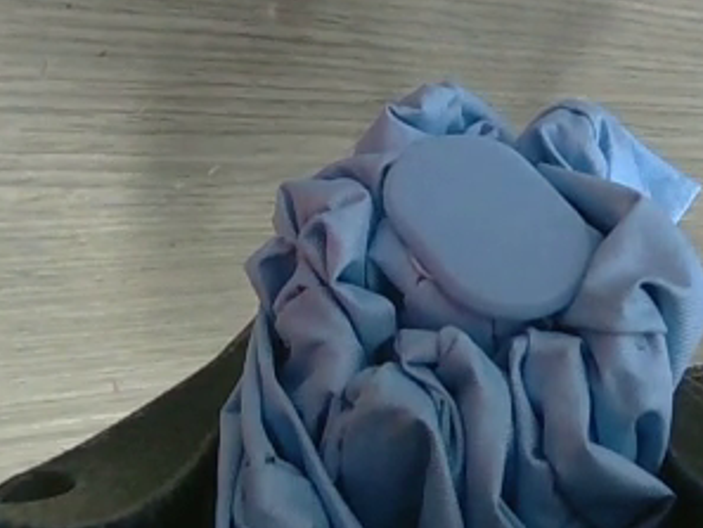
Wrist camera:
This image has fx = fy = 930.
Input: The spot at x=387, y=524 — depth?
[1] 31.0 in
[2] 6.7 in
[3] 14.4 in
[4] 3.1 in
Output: 4
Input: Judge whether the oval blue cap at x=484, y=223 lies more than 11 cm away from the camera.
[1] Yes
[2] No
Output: 2
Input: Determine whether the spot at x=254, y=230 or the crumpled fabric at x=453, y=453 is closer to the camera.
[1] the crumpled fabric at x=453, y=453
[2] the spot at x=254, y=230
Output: 1
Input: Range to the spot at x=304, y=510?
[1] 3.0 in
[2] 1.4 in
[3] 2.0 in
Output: 1
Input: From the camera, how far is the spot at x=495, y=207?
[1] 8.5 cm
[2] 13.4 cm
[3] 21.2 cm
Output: 1
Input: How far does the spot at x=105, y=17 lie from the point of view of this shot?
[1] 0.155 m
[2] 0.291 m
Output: 1
